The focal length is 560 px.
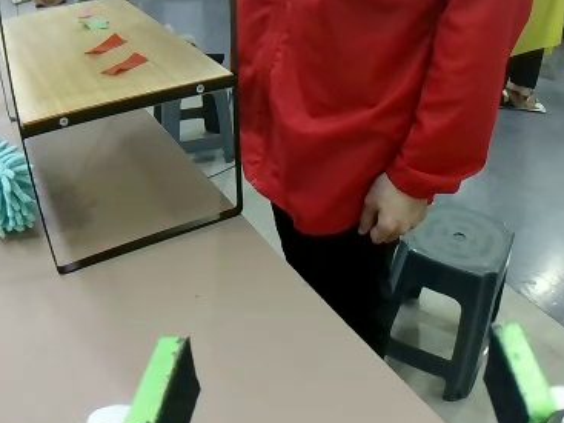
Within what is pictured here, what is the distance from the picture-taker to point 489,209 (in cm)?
214.6

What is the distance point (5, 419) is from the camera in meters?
0.376

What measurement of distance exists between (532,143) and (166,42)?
8.129 feet

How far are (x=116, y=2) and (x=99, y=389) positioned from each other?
588 millimetres

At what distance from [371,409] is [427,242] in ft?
3.081

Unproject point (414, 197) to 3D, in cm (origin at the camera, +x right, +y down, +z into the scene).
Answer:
(15.6, -1.6, 64.1)

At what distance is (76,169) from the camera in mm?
682

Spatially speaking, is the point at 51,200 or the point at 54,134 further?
the point at 54,134

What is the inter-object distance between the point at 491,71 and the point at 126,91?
368 millimetres

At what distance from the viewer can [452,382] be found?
4.446 ft

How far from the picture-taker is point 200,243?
56.3 cm

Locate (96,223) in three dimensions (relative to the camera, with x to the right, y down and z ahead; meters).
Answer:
(-0.205, 0.015, 0.586)

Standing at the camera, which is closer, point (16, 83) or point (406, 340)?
point (16, 83)

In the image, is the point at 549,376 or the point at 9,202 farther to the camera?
the point at 549,376

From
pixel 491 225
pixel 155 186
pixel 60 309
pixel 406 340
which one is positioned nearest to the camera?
pixel 60 309

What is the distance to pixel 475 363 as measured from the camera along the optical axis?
1.336 meters

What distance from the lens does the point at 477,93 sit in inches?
21.70

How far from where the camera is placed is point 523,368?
109 mm

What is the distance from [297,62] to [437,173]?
0.214 m

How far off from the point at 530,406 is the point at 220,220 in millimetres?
513

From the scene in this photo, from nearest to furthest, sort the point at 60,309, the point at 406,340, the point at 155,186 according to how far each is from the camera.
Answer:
the point at 60,309 < the point at 155,186 < the point at 406,340

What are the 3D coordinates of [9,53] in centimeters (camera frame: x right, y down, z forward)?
(-32.5, -18.3, 58.4)

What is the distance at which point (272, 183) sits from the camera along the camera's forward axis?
77.7 cm
